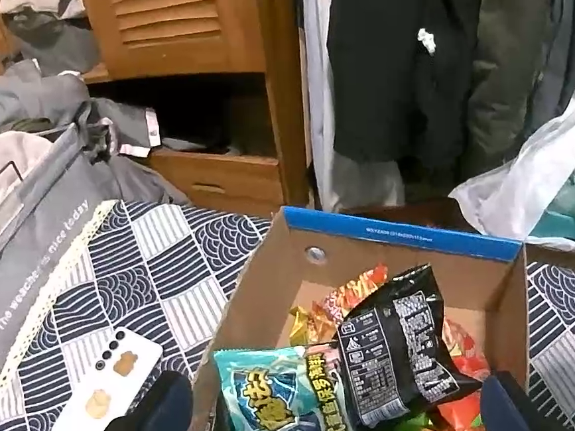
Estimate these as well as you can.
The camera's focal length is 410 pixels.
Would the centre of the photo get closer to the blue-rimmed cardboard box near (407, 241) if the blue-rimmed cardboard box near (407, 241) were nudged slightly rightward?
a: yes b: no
b
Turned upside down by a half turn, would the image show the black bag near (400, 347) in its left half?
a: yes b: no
a
